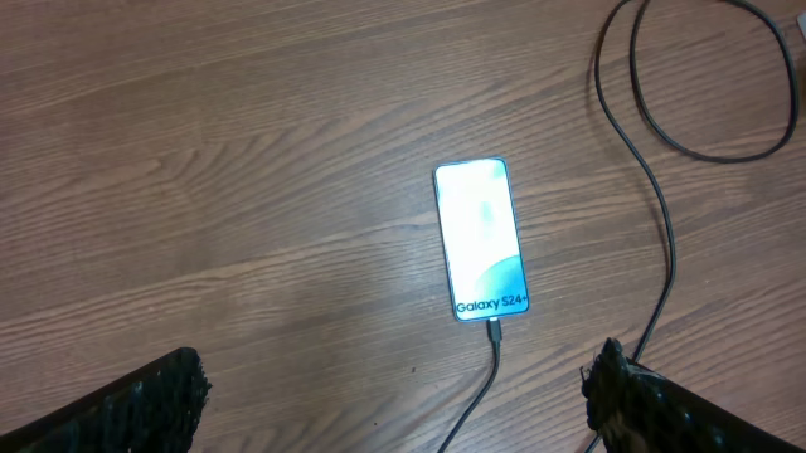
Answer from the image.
[request] camera to the phone near (474, 190) distance pls
[reply] 16.3 in
[request] Must the jaws be moved left so they line up with the phone near (474, 190)? Reply YES or NO.
[reply] NO
